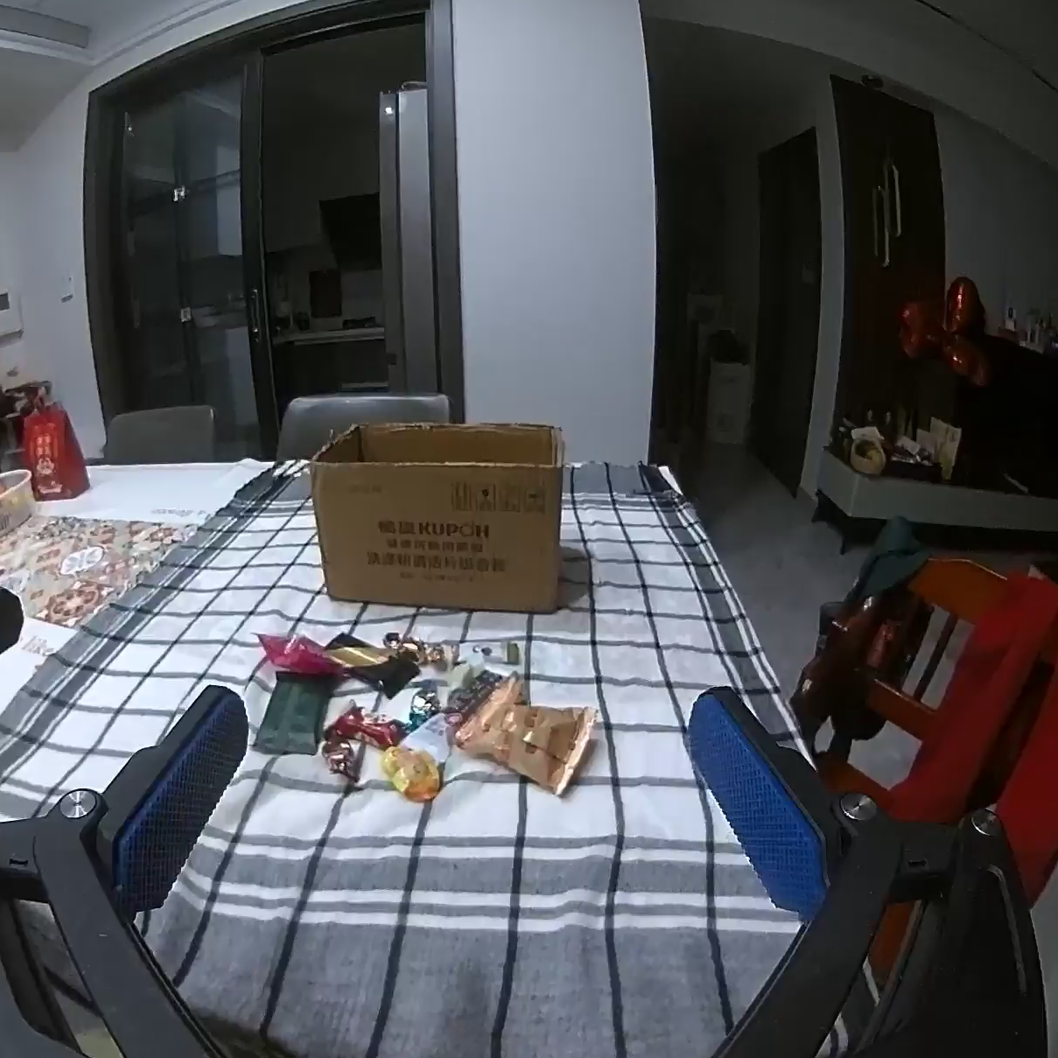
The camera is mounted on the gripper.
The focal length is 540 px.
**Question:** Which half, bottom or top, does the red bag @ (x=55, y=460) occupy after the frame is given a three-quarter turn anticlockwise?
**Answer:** Top

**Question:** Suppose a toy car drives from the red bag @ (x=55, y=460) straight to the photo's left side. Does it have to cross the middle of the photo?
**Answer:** No

